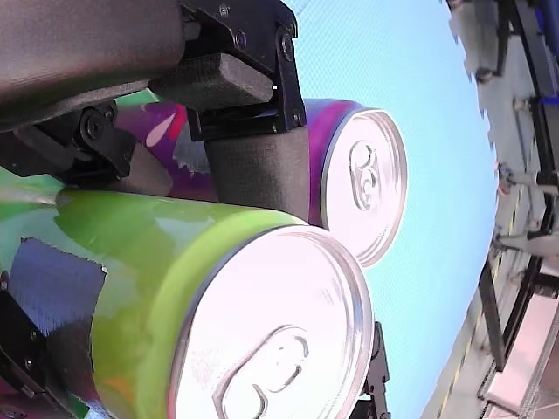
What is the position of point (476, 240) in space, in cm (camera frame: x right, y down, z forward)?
(30.2, 0.1, 69.4)

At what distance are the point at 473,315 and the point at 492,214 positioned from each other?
1.625 meters

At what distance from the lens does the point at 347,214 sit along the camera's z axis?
0.616ft

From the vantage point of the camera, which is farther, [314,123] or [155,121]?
[155,121]

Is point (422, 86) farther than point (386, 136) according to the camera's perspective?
Yes

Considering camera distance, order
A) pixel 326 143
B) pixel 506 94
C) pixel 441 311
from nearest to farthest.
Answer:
pixel 326 143 < pixel 441 311 < pixel 506 94

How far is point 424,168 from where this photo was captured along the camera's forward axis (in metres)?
0.538

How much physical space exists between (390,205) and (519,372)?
275.8 centimetres

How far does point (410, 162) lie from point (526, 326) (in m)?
2.496

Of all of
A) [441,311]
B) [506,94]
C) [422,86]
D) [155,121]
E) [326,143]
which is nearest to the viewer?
[326,143]

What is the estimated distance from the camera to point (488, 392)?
101.12 inches

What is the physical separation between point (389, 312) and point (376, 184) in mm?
356

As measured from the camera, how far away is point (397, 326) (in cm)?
55.1

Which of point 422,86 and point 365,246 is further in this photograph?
point 422,86

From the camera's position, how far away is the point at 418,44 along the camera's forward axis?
0.502 meters

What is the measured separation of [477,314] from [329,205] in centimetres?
228.4

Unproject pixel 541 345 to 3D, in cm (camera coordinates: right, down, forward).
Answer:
(151.8, 52.7, 251.8)

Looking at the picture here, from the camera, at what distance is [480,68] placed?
1.923 m

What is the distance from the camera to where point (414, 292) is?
0.567 meters

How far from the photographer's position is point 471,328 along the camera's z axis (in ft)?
7.223

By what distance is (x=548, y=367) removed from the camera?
8.114 ft

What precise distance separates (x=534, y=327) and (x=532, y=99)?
1133 mm

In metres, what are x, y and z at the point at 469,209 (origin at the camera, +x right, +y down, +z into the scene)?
(0.275, -0.035, 0.652)
